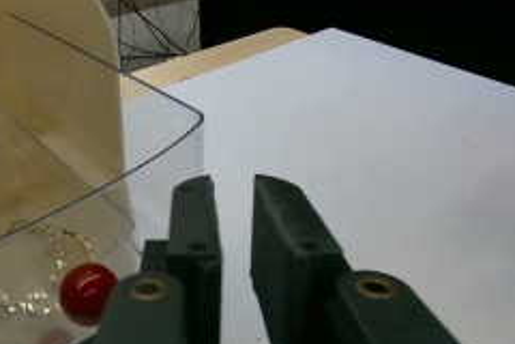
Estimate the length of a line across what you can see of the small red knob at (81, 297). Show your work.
Physical span ~ 1.6 cm
Edge pixels: (72, 319), (97, 262)
Span in the image = sqrt((97 - 72)**2 + (319 - 262)**2) = 62 px
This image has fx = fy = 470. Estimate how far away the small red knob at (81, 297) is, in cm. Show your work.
Depth = focal length * physical span / span in the image = 470 * 1.6 / 62 = 12.1 cm
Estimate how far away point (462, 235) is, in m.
0.344
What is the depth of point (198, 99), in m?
0.520
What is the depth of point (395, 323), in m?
0.062
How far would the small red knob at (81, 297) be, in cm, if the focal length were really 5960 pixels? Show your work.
Depth = focal length * physical span / span in the image = 5960 * 1.6 / 62 = 153.8 cm
